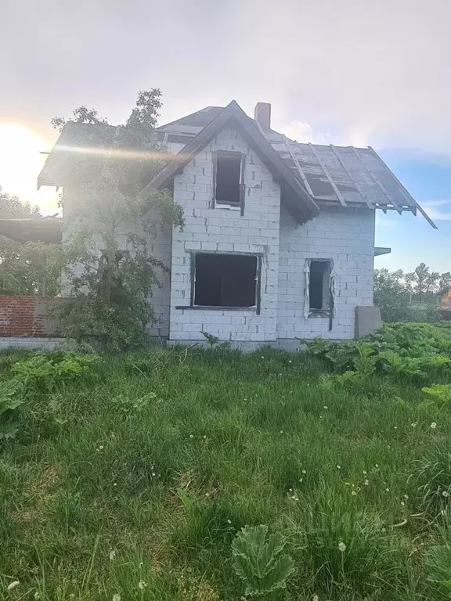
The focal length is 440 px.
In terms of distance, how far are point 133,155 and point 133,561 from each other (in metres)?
8.64

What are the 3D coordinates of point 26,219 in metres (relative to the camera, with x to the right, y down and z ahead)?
(-6.06, -2.47, 13.28)

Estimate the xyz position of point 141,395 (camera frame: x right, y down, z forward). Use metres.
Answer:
(-1.13, 1.28, 5.88)

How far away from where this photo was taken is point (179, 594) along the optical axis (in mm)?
2508

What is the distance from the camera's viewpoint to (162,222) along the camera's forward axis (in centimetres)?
1029

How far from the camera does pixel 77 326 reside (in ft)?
30.0

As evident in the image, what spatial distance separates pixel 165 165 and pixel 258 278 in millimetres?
3648

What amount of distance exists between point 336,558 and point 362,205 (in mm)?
11323

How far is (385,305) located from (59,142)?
60.5ft

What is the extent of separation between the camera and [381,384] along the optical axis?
22.2ft

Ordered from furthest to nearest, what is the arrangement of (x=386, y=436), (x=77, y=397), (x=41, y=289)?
(x=41, y=289) → (x=77, y=397) → (x=386, y=436)

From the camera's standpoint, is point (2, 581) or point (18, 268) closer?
point (2, 581)

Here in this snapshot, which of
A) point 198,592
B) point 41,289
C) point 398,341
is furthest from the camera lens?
point 41,289

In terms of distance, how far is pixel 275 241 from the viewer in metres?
11.4

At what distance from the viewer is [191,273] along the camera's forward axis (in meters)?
11.1

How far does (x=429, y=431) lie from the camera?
15.6ft

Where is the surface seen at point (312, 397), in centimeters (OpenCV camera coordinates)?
(116, 130, 585)

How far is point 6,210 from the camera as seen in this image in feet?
132

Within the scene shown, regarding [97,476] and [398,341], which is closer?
[97,476]

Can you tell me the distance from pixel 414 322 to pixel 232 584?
2100 centimetres

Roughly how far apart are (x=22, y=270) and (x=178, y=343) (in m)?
5.71

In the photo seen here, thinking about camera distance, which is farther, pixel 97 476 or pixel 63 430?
pixel 63 430

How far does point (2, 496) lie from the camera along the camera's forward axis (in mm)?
3518
